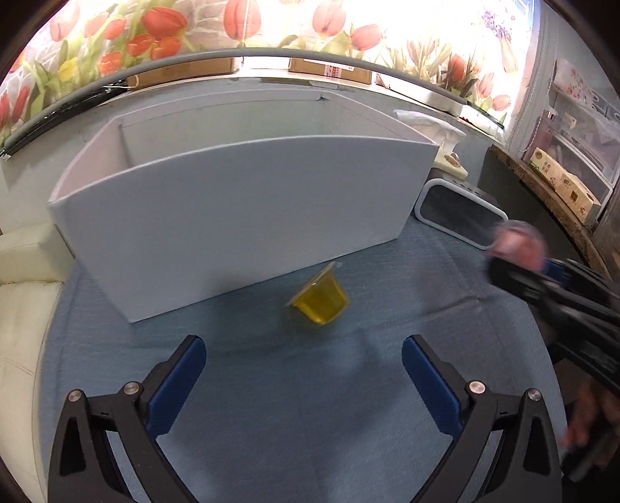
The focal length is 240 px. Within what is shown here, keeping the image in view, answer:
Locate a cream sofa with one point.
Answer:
[23, 310]

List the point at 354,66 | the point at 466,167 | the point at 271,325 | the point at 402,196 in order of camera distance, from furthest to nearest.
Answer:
the point at 466,167, the point at 354,66, the point at 402,196, the point at 271,325

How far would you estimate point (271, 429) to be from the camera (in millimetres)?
124

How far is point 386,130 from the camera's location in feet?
0.705

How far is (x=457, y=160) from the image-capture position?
29.1 cm

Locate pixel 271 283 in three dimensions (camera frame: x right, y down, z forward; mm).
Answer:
(-29, 13, 197)

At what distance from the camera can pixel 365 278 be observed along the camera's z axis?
0.214 m

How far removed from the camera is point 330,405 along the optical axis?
0.458ft

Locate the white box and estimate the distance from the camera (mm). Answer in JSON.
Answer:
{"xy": [233, 217], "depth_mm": 132}

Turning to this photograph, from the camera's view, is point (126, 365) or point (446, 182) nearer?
point (126, 365)

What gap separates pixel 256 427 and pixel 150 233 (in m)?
0.132

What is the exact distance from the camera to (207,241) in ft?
0.446

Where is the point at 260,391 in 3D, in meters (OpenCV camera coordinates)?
(-0.031, 0.081, 0.140)

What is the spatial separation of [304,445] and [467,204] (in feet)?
1.005

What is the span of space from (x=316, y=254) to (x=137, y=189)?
14.8 cm

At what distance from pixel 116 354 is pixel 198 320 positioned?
79 mm

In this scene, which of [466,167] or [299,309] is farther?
[466,167]

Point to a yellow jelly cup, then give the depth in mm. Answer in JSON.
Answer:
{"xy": [320, 302], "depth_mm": 165}

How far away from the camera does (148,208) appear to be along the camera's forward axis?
0.099 meters

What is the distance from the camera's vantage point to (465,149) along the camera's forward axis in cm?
46.4
